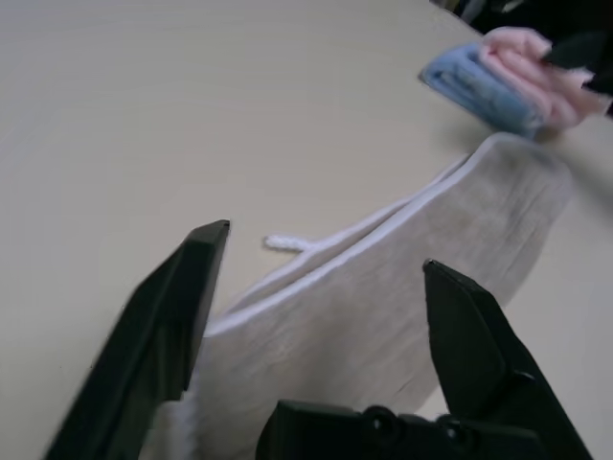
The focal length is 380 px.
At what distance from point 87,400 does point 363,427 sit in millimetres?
47

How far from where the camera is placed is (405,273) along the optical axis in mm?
245

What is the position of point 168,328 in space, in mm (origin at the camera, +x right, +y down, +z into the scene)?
(-30, 21, 82)

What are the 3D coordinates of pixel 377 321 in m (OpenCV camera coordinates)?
(0.041, 0.052, 0.220)

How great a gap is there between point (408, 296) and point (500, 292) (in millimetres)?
74

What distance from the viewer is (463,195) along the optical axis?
1.006 ft

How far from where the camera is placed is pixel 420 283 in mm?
243

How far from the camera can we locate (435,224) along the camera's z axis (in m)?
0.279

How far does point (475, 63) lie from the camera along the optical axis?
418 mm

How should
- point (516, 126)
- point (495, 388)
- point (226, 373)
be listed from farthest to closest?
1. point (516, 126)
2. point (226, 373)
3. point (495, 388)

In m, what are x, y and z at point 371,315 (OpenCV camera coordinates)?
(0.038, 0.049, 0.221)

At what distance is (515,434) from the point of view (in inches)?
2.55

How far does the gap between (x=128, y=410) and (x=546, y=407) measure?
0.081 m

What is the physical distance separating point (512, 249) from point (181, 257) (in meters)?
0.264

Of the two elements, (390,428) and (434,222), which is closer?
(390,428)

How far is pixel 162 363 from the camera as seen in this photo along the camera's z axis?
0.086 meters

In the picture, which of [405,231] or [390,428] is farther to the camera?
[405,231]

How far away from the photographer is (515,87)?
15.43 inches

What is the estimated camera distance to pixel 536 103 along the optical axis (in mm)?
388

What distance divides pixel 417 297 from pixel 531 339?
0.263 ft

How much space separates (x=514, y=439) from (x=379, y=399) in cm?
13.8

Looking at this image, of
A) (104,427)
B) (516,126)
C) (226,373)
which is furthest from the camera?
(516,126)
